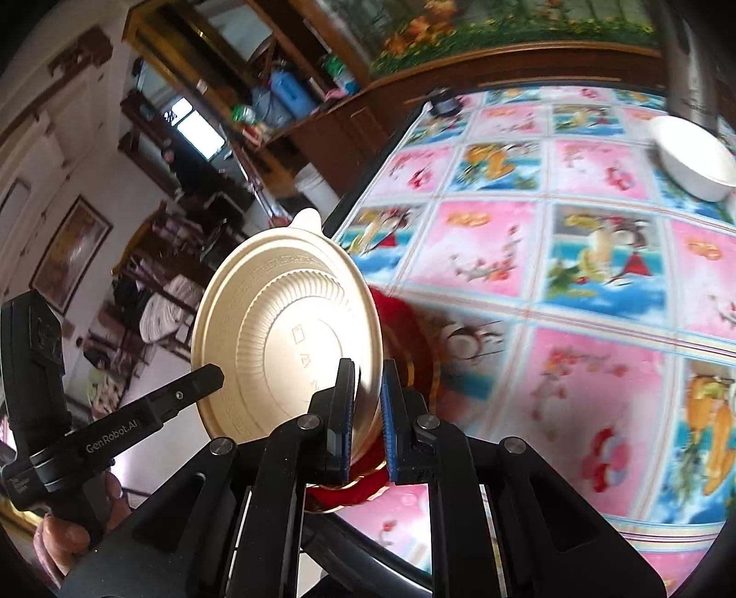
What distance separates pixel <277, 178> from the camera?
Options: 2082 mm | 4324 mm
2082 mm
From the camera's point of view, is pixel <210, 185> more than 4000 mm away?
Options: No | Yes
No
Depth of pixel <423, 407> from the viewer?
Options: 88 mm | 31 mm | 52 mm
88 mm
Find the depth of pixel <183, 403>.
Options: 1307 mm | 295 mm | 140 mm | 621 mm
140 mm
Next, the distance between pixel <271, 251> and pixel <277, 178>.
Options: 2239 mm | 4102 mm
2239 mm
Which object, pixel <379, 375> or pixel <554, 255>, has more distance to the camera?
Options: pixel <379, 375> | pixel <554, 255>
pixel <554, 255>
What depth does the camera see pixel <271, 251> at?
Options: 167 mm | 108 mm
167 mm
